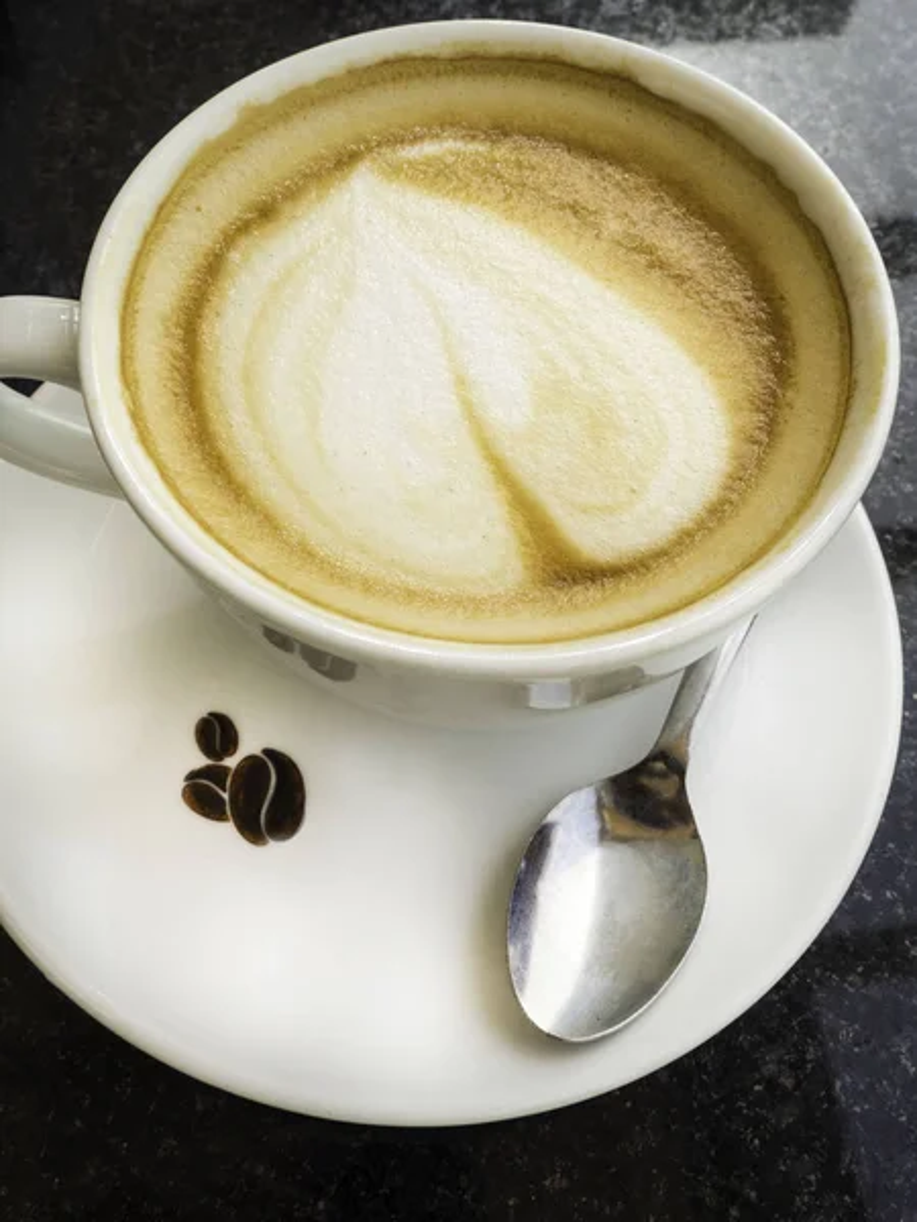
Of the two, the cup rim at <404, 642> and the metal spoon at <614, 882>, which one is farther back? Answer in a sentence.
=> The metal spoon sits farther back.
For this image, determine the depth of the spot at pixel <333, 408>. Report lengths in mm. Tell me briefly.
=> About 243 millimetres from the camera.
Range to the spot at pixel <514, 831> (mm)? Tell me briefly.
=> Depth: 256 millimetres.
